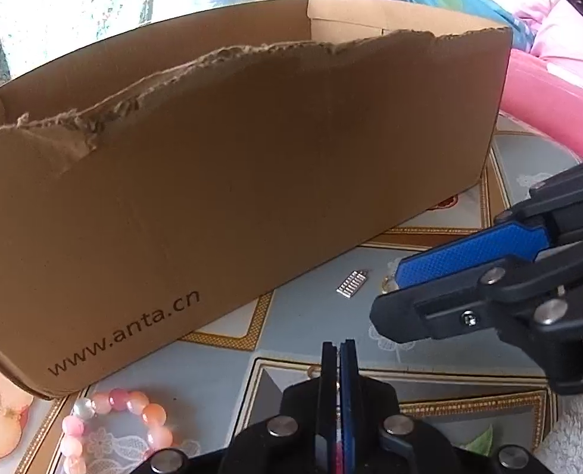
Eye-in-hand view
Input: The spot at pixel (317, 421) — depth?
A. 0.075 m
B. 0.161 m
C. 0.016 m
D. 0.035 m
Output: A. 0.075 m
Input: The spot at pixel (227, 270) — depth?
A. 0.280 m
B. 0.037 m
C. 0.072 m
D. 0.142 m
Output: D. 0.142 m
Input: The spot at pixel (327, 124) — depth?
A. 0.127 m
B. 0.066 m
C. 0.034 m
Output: A. 0.127 m
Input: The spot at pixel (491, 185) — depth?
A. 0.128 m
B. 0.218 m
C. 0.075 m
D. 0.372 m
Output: B. 0.218 m
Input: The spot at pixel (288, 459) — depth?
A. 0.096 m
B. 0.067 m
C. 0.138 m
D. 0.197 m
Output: B. 0.067 m
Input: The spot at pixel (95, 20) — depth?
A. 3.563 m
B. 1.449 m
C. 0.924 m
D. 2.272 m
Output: B. 1.449 m
